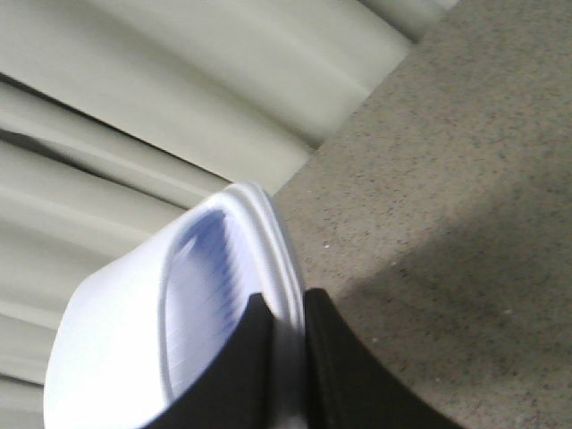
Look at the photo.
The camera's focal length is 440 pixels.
Assess if the surface at 549,30 is at a larger distance from the camera than the surface at 25,374. Answer yes or no.

no

Checking: how far is the surface at 18,258 from my camera right now, in centimetres?

62.0

Now find how far the surface at 367,47 is from the surface at 191,372. Report lengths in centimetres.

39.6

I want to know how far the surface at 367,47 is from the camera. Report lengths in centimetres.

46.0

How far is the surface at 292,96 from where the picture was taken, in centimetres?

51.0

Please report the distance between the lens and the surface at 421,300. Report lengths in centimetres.

32.7

